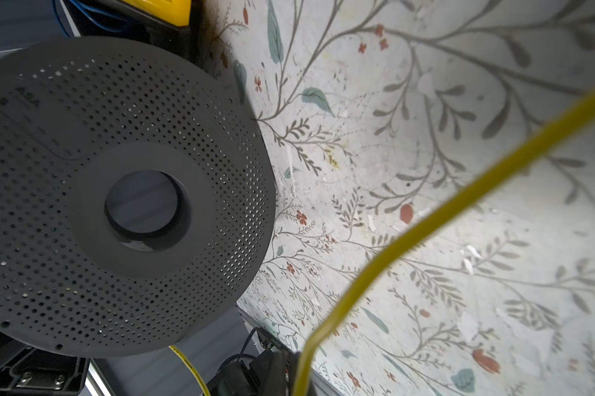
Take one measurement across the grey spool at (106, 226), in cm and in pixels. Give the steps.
Real span ≈ 19.6 cm
Opposite edges: (106, 38), (106, 356)
Apparent span = 356 - 38 = 318 px
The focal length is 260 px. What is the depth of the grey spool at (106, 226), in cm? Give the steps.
Depth = focal length × real span / apparent span = 260 × 19.6 / 318 = 16.0 cm
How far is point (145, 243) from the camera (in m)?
0.196
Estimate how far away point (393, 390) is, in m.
0.218
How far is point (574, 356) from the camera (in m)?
0.095
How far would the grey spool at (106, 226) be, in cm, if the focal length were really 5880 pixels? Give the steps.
Depth = focal length × real span / apparent span = 5880 × 19.6 / 318 = 362.4 cm
